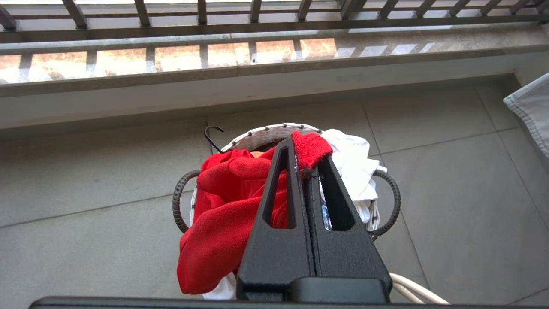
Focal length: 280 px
The stone sill near x=274, y=56 lies at roughly 76.5 cm from the camera.
In this image, the depth of pixel x=94, y=80 is roughly 64.8 cm.
The camera is separated from the laundry basket near x=261, y=136 by 62.4 cm.
The Euclidean distance from the laundry basket near x=261, y=136 to pixel x=129, y=37 measures 39.9 cm.
In this image, the depth of pixel x=129, y=37 is roughly 65.9 cm.
